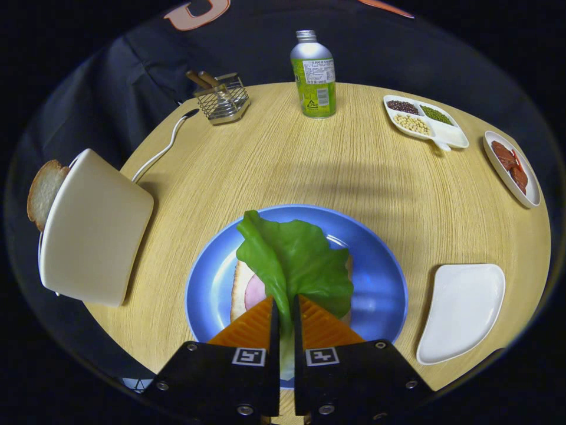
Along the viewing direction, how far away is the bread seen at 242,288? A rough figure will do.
about 0.16 m
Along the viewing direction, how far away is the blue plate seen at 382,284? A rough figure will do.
about 0.15 m
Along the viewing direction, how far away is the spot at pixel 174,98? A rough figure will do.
about 0.66 m
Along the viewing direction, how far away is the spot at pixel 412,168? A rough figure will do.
about 0.22 m
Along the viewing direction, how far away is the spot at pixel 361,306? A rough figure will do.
about 0.15 m
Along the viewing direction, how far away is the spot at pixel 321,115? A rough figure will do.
about 0.30 m
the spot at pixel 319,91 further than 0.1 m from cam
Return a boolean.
true
